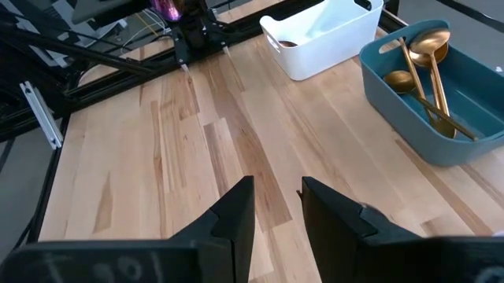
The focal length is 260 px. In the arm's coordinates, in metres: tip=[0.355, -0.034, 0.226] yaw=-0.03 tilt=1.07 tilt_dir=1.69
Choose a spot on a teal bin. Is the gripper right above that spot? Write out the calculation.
Teal bin: pixel (473, 83)
Spot straight below the gripper: below the image
Gap right in the image ≈ 0.248 m
Gap up in the image ≈ 0.235 m
Image right, in the arm's axes = (cos(yaw), sin(yaw)) = (cos(-0.03), sin(-0.03)) = (1.000, -0.030)
Image up, in the arm's axes = (-sin(yaw), cos(yaw)) = (0.030, 1.000)
Move = gap right · image right + gap up · image up = 0.248 · (1.000, -0.030) + 0.235 · (0.030, 1.000) = (0.255, 0.228) m
New position = tip + move = (0.355, -0.034) + (0.255, 0.228) = (0.610, 0.194) m
Distance to move = √(0.255² + 0.228²) = 0.342 m
Lined up (within 0.02 m)? 0.342 ≥ 0.02, so no
